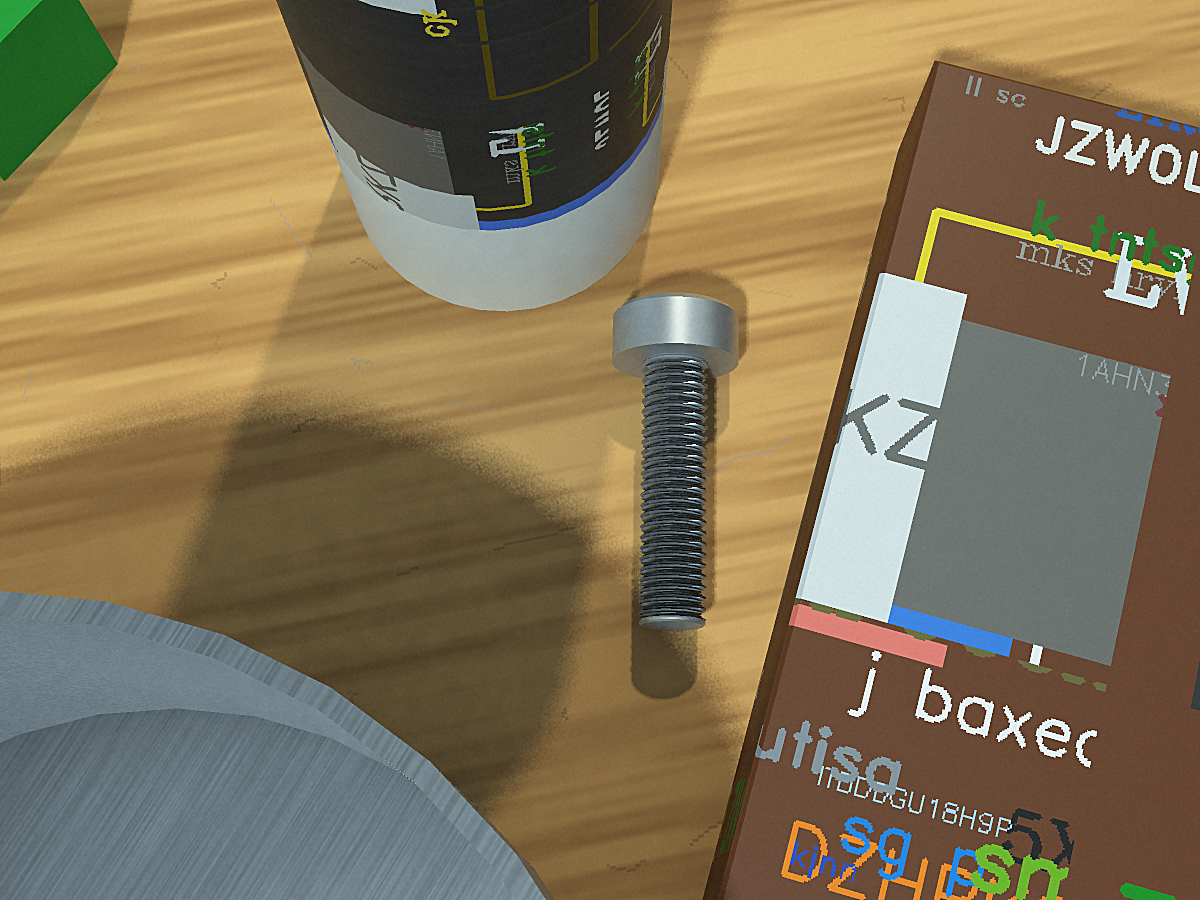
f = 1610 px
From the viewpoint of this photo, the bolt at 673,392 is 0.284 m away.
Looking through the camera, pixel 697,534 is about 0.280 m away.
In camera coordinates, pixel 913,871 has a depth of 0.242 m.
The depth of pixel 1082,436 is 0.259 m.
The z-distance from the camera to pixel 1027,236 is 0.268 m.
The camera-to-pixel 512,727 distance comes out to 0.285 m.
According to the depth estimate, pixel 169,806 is 0.278 m from the camera.
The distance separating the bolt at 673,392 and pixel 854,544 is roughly 0.047 m.
